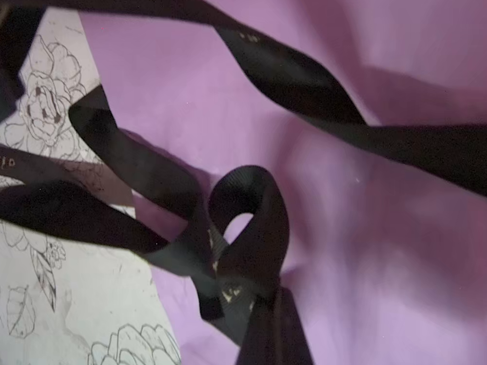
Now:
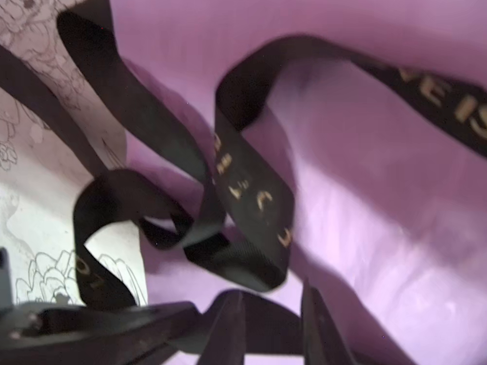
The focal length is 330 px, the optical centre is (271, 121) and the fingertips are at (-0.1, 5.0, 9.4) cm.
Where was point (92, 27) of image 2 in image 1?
[95, 113]
